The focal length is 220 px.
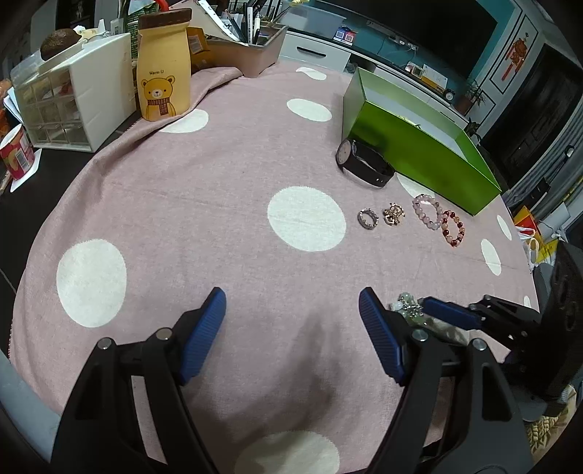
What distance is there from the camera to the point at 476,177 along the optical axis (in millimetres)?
237

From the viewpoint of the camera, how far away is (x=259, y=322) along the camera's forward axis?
0.138 meters

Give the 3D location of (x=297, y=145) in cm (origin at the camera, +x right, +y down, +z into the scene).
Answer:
(0.7, -9.9, 24.7)

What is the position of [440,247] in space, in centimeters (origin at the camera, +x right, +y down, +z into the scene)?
(17.9, 2.0, 22.6)

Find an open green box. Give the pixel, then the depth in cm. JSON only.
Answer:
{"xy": [419, 153], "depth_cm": 24.3}

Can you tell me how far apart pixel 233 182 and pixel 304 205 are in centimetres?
6.7

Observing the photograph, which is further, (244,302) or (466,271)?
(466,271)

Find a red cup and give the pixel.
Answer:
(16,153)

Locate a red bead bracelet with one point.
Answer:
(453, 228)

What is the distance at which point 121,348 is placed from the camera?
2.46 inches

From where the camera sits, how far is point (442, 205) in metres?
0.276

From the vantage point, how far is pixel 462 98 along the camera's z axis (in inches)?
60.12

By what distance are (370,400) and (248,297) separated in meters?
0.120

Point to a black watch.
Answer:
[364,162]

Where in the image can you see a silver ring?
(368, 217)

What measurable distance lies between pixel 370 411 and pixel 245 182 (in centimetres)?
21.7

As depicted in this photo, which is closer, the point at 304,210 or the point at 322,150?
the point at 304,210

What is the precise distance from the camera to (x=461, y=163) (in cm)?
22.9

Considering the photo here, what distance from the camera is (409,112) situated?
0.367 metres

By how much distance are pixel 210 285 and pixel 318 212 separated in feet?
0.367

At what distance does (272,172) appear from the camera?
0.696 feet

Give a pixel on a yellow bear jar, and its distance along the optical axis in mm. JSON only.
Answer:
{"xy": [163, 69], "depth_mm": 165}

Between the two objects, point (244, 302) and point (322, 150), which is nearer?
point (244, 302)
